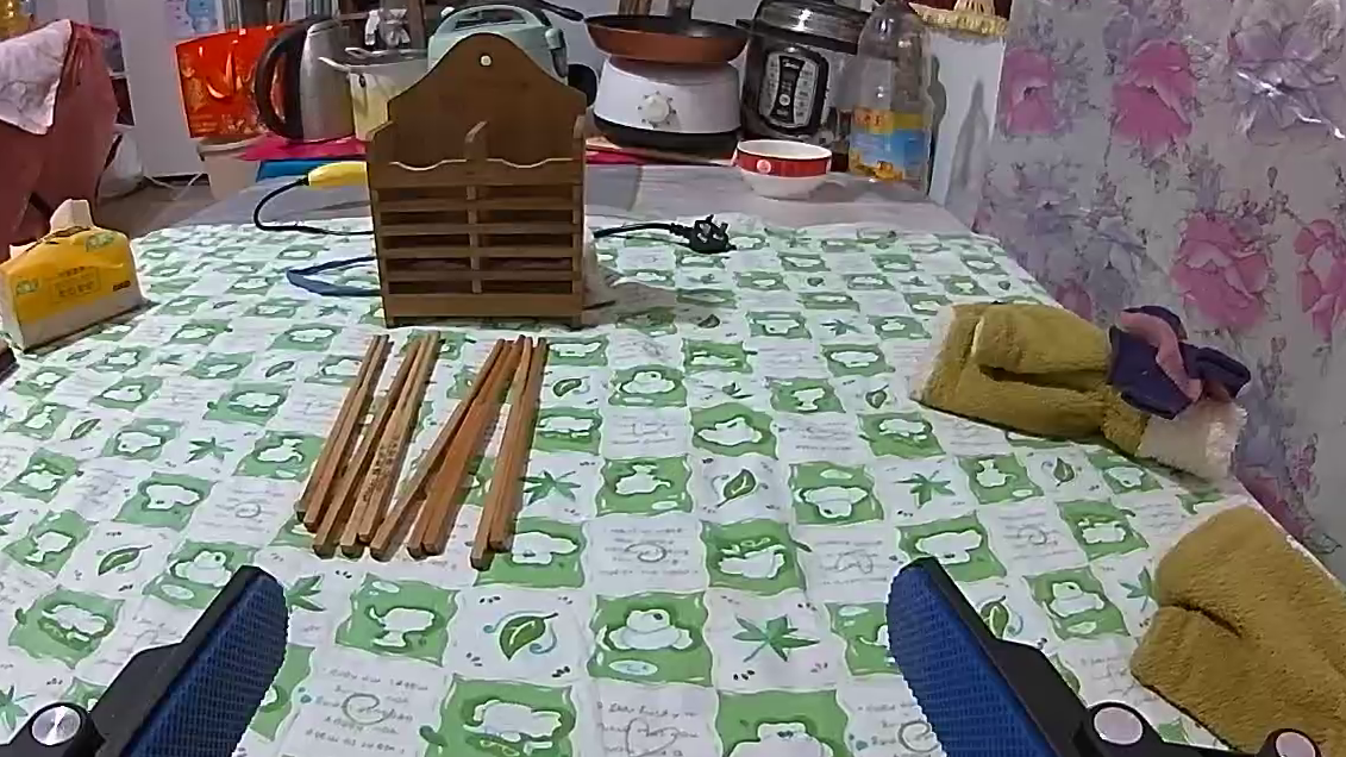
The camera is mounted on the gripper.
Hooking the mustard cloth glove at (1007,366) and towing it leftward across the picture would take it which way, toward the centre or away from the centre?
toward the centre

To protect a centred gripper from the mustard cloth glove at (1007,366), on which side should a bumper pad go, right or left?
right

